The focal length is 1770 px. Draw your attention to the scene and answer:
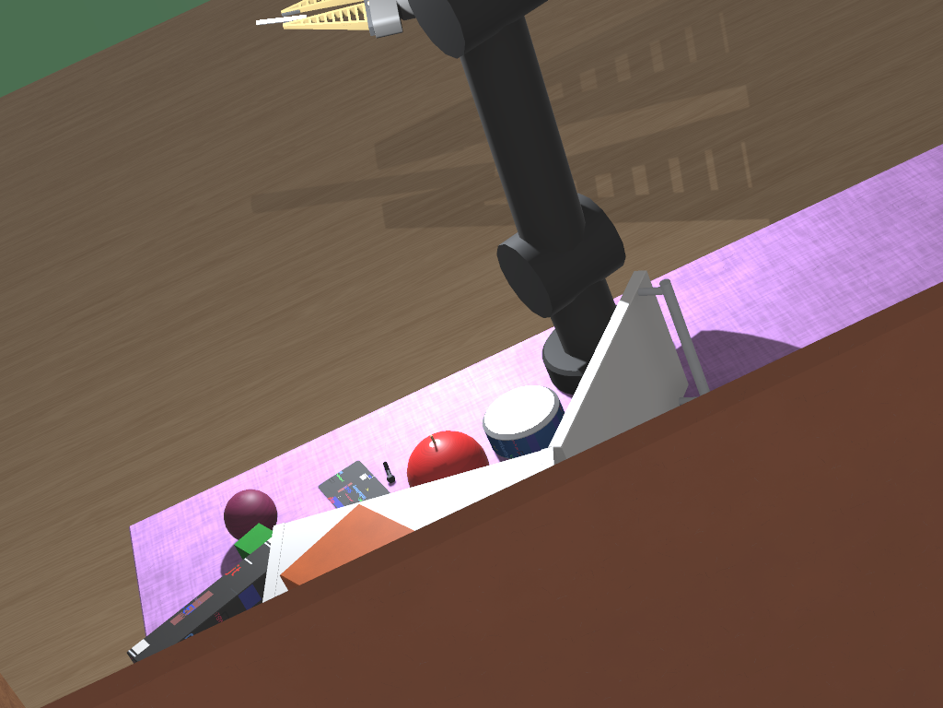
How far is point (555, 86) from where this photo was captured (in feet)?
14.91

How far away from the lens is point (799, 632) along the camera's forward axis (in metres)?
1.06

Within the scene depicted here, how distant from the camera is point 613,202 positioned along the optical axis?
3.99m

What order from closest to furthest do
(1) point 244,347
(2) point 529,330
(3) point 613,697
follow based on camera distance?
(3) point 613,697 < (2) point 529,330 < (1) point 244,347

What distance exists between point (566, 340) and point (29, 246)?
3335mm

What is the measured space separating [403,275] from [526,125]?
7.835 feet

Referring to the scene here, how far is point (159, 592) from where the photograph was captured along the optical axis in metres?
1.87

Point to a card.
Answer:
(352, 486)

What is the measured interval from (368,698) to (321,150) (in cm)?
382.3

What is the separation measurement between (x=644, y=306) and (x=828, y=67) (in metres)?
2.56

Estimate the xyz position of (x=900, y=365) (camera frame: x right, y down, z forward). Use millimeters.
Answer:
(237, 6, 977)

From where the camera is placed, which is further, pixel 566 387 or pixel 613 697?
pixel 566 387

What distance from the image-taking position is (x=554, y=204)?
1.75 m

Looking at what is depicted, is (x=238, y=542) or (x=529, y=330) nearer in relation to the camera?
(x=238, y=542)

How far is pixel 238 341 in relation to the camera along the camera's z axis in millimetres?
4095

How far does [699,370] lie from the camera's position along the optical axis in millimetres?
1762

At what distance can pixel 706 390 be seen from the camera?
1.78 metres

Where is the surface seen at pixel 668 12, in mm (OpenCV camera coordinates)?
(517, -898, 4649)
